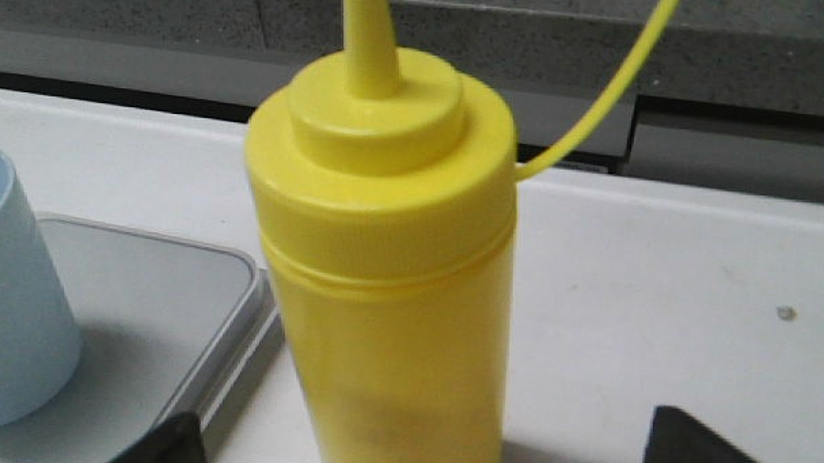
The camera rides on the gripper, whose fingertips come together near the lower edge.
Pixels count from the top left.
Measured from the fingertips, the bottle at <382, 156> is fifty-eight millimetres away.
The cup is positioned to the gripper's left.
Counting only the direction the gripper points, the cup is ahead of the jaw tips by one hundred thirteen millimetres.
